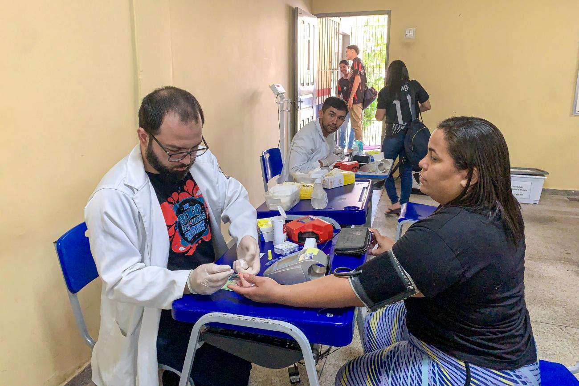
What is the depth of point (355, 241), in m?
1.39
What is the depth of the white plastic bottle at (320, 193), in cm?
198.3
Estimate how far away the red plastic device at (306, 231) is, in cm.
152.5
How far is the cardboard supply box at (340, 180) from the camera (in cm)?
235.2
